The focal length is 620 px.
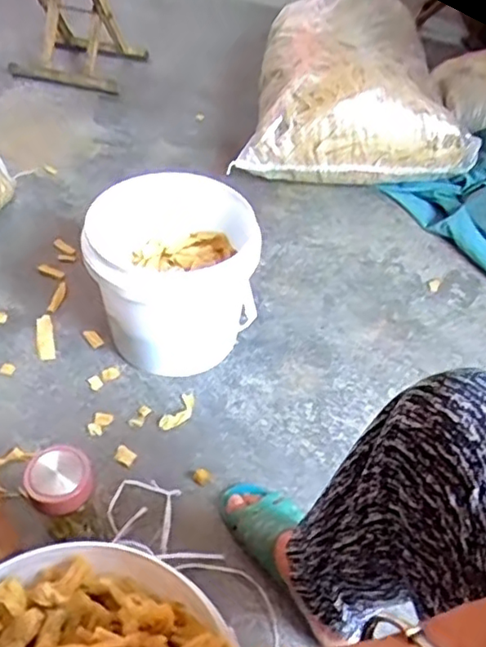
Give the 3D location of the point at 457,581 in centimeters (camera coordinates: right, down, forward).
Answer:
(13.6, 16.4, 39.7)

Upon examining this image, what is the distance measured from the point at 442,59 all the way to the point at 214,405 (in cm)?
122.9

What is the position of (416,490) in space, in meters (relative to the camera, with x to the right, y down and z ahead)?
(0.120, 0.115, 0.431)

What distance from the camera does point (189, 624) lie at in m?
0.528

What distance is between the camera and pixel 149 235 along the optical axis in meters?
1.015

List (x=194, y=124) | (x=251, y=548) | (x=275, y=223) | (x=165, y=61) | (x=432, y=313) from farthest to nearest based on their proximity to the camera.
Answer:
(x=165, y=61)
(x=194, y=124)
(x=275, y=223)
(x=432, y=313)
(x=251, y=548)

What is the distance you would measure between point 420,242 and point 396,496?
2.840 ft

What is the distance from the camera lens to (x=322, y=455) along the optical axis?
91.3cm

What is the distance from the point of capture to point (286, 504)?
81.7cm

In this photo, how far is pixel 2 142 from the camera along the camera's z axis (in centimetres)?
141.2

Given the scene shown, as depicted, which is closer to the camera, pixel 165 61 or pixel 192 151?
pixel 192 151

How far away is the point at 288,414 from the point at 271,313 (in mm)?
205

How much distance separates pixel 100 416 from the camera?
91.0 cm

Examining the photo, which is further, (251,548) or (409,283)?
(409,283)

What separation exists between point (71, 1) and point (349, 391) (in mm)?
1169

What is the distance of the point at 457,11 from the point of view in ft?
5.405

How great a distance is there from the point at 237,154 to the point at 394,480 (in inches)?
36.12

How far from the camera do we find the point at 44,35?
1510 mm

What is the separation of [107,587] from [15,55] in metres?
1.454

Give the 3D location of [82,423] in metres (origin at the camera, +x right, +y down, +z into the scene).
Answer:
(-0.232, 0.145, 0.909)

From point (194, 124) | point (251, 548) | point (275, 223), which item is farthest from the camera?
point (194, 124)

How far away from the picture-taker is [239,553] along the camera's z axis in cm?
78.7

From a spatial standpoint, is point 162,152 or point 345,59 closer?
point 345,59
